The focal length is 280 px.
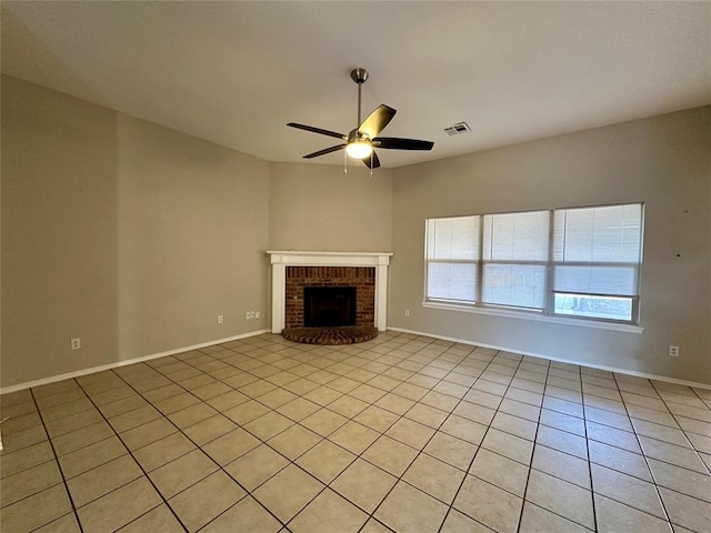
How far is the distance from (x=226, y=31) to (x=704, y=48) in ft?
11.4

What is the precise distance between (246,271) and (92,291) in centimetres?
187

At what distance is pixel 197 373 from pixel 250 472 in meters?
1.80

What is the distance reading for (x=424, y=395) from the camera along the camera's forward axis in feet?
8.98

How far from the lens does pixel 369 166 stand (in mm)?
3066

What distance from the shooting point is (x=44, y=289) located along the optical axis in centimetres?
279

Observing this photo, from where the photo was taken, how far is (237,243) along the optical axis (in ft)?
14.6

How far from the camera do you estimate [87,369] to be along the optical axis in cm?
307

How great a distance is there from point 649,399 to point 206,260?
5309 millimetres

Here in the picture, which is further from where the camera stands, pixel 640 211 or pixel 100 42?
pixel 640 211

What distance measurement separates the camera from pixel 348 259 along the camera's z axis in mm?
4934

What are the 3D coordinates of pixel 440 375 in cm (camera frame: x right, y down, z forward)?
(96, 123, 321)

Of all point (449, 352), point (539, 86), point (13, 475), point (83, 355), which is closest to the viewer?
point (13, 475)

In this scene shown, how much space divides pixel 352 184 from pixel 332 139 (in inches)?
48.0

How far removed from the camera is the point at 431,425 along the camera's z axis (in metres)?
2.26

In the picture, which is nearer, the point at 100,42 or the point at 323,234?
the point at 100,42

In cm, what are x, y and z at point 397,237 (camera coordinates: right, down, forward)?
(75, -53, 510)

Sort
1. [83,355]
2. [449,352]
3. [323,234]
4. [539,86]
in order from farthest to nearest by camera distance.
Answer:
[323,234] > [449,352] > [83,355] > [539,86]

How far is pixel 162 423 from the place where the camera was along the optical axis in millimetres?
2229

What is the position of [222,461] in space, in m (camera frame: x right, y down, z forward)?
(-0.85, 1.26, 1.83)

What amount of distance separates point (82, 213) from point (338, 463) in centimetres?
351

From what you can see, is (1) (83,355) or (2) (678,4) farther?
(1) (83,355)

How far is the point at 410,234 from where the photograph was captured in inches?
194
